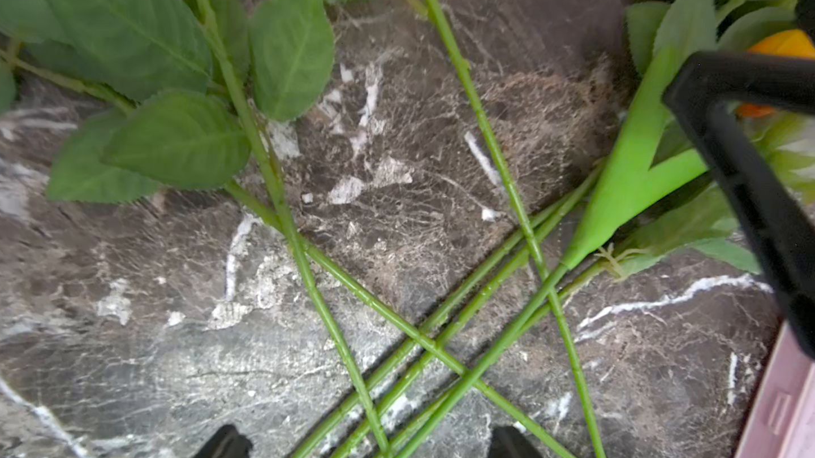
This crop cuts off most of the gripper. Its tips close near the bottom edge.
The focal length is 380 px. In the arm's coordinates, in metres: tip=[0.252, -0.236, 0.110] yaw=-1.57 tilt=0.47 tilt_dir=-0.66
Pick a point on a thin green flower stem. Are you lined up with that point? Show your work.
Thin green flower stem: at (439, 17)
Spot straight below the gripper: (309, 318)
Offset right in the image ~ 0.063 m
Offset up in the image ~ 0.136 m
Image right, in the arm's axes = (cos(yaw), sin(yaw)) = (cos(-1.57), sin(-1.57)) = (0.001, -1.000)
Image up, in the arm's axes = (-sin(yaw), cos(yaw)) = (1.000, 0.001)
Move = offset right * image right + offset up * image up = 0.063 * (0.001, -1.000) + 0.136 * (1.000, 0.001) = (0.136, -0.063) m
Target = tip + move = (0.252, -0.236) + (0.136, -0.063) = (0.388, -0.299) m
Length of the move = sqrt(0.136**2 + (-0.063)**2) = 0.150 m
Lined up (within 0.02 m)? 0.150 >= 0.02, so no
